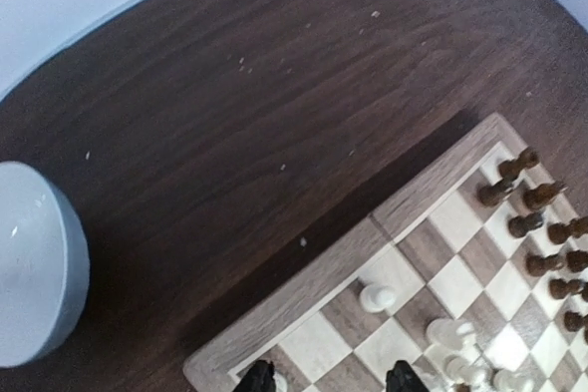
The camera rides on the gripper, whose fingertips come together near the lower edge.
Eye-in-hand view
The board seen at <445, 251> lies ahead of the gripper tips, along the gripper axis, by 10.7cm.
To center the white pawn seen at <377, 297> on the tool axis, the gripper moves 2.5cm right and 3.5cm down.
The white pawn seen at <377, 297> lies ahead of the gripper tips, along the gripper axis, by 7.9cm.
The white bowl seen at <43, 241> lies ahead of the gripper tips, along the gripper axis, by 7.3cm.
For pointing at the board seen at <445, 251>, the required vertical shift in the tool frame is down.
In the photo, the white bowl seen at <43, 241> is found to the left of the gripper.
